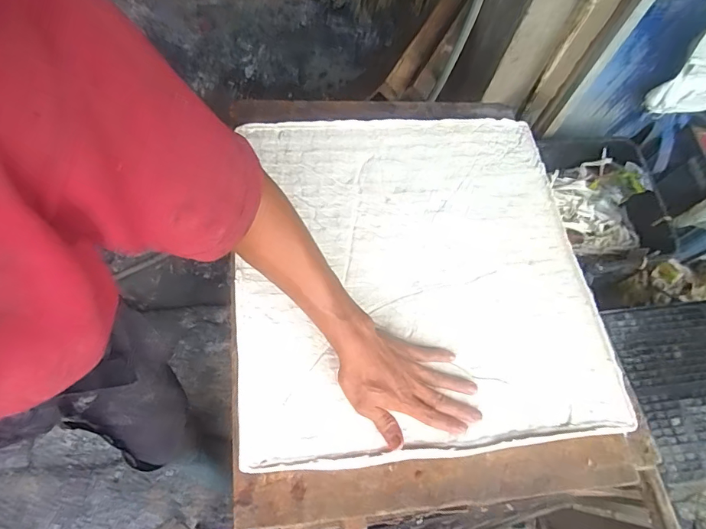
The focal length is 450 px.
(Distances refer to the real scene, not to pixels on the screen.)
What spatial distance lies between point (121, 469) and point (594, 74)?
1.650 metres

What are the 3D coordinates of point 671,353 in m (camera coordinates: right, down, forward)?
(0.783, 0.220, 1.177)

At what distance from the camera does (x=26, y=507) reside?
110.6 centimetres

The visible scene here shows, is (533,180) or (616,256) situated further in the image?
(616,256)

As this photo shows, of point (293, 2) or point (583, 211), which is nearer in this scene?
point (583, 211)

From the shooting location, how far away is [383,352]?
0.511 m

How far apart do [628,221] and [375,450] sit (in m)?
1.343

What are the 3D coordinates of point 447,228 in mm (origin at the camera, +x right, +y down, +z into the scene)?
(134, -51, 661)

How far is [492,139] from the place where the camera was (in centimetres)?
75.2

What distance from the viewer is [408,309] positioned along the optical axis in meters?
0.598

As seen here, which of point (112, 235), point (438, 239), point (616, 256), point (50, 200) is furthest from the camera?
point (616, 256)

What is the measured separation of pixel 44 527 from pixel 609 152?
6.345 feet

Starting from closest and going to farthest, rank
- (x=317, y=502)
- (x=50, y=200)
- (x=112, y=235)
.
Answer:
(x=50, y=200) < (x=112, y=235) < (x=317, y=502)

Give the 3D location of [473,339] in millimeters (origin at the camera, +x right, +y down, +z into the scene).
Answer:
(153, 97, 593)

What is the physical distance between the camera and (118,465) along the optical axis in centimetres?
117.8

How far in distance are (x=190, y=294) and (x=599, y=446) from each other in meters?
1.228

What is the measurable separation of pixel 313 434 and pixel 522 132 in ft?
1.886

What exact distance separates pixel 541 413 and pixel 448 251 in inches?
9.26

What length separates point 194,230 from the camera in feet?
0.960

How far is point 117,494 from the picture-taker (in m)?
1.148

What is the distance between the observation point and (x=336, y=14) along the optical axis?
2092mm

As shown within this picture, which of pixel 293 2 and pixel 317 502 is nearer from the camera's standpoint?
pixel 317 502

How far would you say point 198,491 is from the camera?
115.3 centimetres
